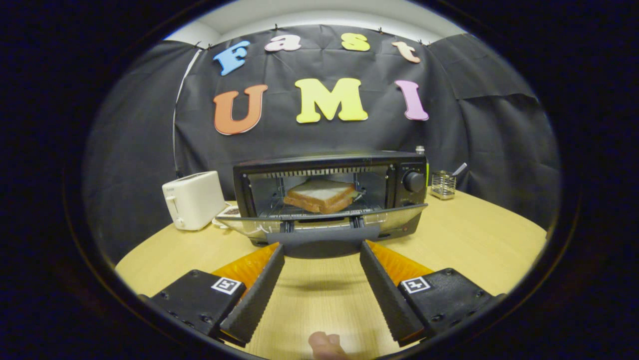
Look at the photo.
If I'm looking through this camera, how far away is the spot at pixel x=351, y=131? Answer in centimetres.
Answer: About 71.9 cm
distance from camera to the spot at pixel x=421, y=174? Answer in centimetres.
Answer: About 23.3 cm
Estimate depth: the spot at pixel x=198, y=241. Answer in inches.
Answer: About 10.9 in
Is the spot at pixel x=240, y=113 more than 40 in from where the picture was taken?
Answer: Nope
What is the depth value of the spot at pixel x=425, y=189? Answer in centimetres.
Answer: About 24.2 cm
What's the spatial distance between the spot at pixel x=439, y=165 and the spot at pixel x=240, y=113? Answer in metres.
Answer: About 1.122 m
